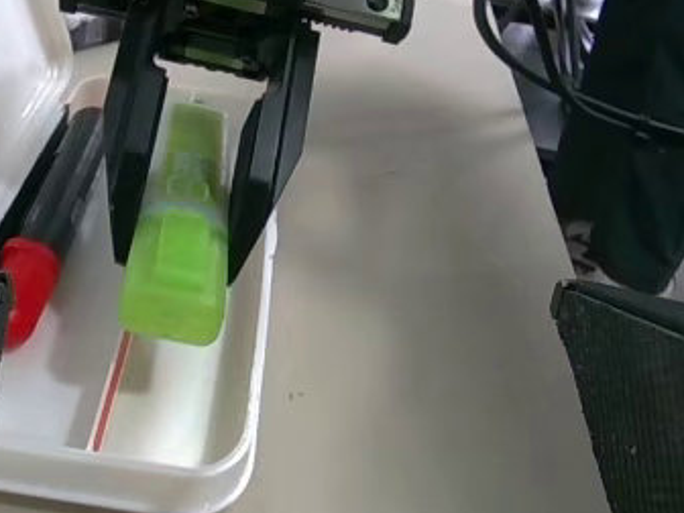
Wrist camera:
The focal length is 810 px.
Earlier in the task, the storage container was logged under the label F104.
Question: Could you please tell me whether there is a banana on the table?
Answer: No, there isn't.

Question: Next: depth of the spot at (308, 369) minus depth of the spot at (172, 469). In cm, please. Round it.
Answer: 5

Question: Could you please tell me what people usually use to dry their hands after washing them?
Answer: A towel.

Question: I'm trying to figure out if the spot at (632, 361) or the red marker at pixel (39, 239) is closer to the camera. Which?
Answer: spot at (632, 361)

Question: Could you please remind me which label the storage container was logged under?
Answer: The storage container was logged under the label F104.

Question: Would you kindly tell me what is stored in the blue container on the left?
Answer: The container on the left is actually white, not blue, and it holds a marker with a red cap.

Question: Where along the depth axis is the spot at (180, 481), counting from the camera? In cm, please. Round it.
Answer: 17

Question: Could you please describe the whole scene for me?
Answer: A black gripper holds a bright green highlighter over an open white container on a pale tabletop. A dark marker with a red cap lies in the container. Dark cables and a person's dark clothing or similar fabric appear to be at the upper right.

